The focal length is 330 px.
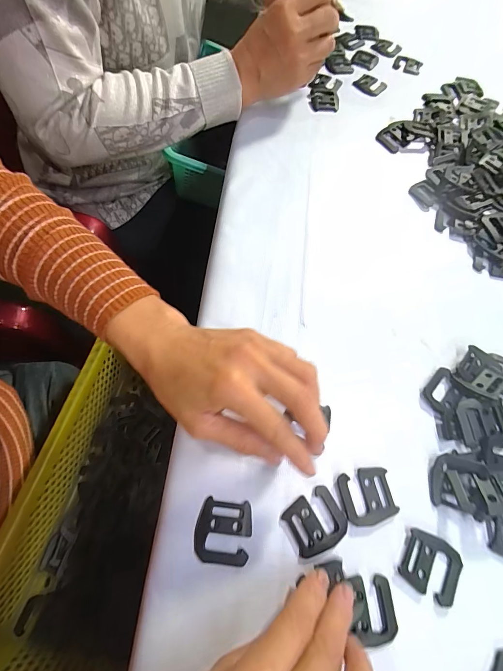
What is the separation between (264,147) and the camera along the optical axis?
405 mm

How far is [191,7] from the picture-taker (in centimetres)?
45.2

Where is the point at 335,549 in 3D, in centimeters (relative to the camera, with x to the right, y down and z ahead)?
(5.8, 14.6, 22.7)

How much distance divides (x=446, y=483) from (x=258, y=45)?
1.558 feet

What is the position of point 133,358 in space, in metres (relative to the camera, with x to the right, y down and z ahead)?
(-0.082, 0.016, 0.230)

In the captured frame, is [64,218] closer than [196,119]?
Yes

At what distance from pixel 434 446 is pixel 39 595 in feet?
1.361

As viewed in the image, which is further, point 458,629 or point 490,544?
point 490,544

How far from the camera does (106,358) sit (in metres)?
0.400

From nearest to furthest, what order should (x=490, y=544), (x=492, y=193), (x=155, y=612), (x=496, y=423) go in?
(x=155, y=612) → (x=490, y=544) → (x=496, y=423) → (x=492, y=193)

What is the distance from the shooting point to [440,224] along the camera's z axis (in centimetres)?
36.4

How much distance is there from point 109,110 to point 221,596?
44.5cm

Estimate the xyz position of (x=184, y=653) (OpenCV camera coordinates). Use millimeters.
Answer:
(-41, 194, 202)

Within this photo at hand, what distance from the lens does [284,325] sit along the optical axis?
30.3 centimetres

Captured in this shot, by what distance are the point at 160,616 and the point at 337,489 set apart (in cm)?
14.1

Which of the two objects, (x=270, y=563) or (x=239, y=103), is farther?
(x=239, y=103)

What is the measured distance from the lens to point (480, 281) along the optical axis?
338 millimetres

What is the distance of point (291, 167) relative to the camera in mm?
400

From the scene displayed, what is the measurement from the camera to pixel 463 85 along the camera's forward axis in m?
0.480

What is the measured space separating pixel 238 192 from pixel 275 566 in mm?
343

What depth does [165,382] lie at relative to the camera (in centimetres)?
21.4

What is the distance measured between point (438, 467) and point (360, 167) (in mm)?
344

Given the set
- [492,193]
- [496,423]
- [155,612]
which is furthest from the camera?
[492,193]
